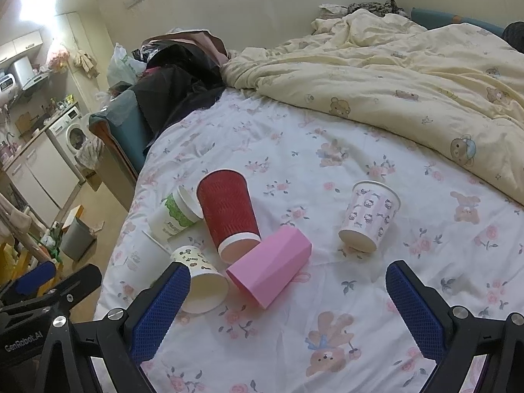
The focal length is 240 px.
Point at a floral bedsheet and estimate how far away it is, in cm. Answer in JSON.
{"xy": [331, 362], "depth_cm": 19.5}
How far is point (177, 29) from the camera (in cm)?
114.5
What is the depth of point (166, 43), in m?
0.94
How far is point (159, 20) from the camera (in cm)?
109.6
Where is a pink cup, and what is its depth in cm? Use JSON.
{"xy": [264, 270], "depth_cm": 24.5}
